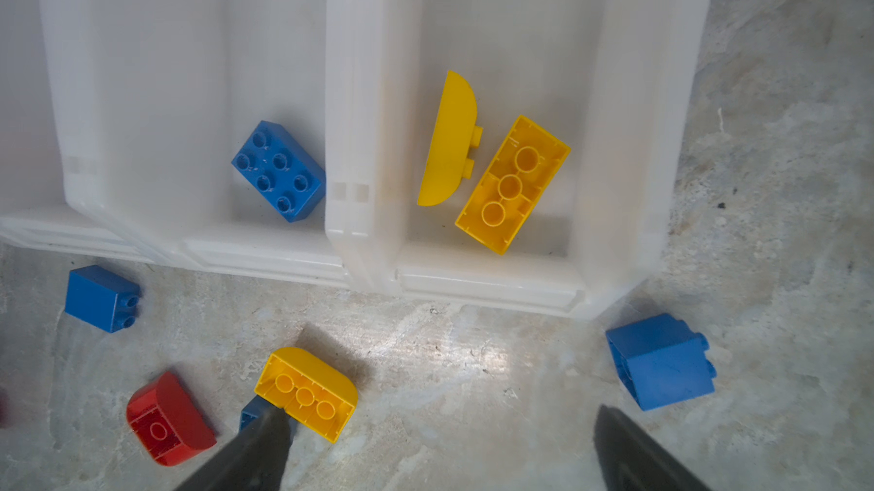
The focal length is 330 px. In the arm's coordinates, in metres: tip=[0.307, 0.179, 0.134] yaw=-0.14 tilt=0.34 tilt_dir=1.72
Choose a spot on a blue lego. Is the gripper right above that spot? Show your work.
Blue lego: pixel (666, 370)
Spot straight below the gripper: (470, 296)
Error right in the picture ≈ 0.109 m
Error up in the picture ≈ -0.026 m
Picture right, in the arm's axes = (cos(yaw), sin(yaw)) = (cos(-0.14), sin(-0.14)) = (0.990, -0.140)
Picture up, in the arm's axes = (-sin(yaw), cos(yaw)) = (0.140, 0.990)
Move = error right · picture right + error up · picture up = 0.109 · (0.990, -0.140) + (-0.026) · (0.140, 0.990) = (0.104, -0.041) m
Goal = tip + move = (0.307, 0.179) + (0.104, -0.041) = (0.411, 0.138) m
Distance to move = √(0.104² + (-0.041)²) = 0.112 m
Lined up (within 0.02 m)? 0.112 ≥ 0.02, so no
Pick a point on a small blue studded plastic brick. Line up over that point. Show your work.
Small blue studded plastic brick: pixel (102, 299)
Spot straight below the gripper: (470, 296)
Error right in the picture ≈ -0.256 m
Error up in the picture ≈ -0.009 m
Picture right, in the arm's axes = (cos(yaw), sin(yaw)) = (cos(-0.14), sin(-0.14)) = (0.990, -0.140)
Picture up, in the arm's axes = (-sin(yaw), cos(yaw)) = (0.140, 0.990)
Move = error right · picture right + error up · picture up = -0.256 · (0.990, -0.140) + (-0.009) · (0.140, 0.990) = (-0.255, 0.027) m
Goal = tip + move = (0.307, 0.179) + (-0.255, 0.027) = (0.052, 0.206) m
Distance to move = √((-0.255)² + 0.027²) = 0.256 m
Lined up before the move (within 0.02 m)? 0.256 ≥ 0.02, so no
